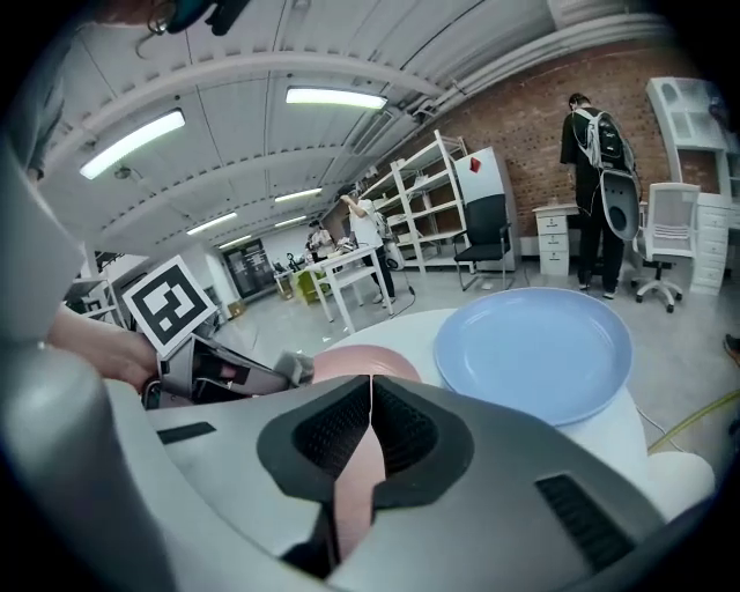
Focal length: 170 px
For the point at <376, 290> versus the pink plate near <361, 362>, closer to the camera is the pink plate near <361, 362>.
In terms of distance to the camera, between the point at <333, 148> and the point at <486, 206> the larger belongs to the point at <333, 148>.
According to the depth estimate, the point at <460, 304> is 1.61 m from the camera.
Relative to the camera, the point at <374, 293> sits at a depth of 2.77 m.
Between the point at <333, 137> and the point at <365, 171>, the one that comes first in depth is the point at <333, 137>.
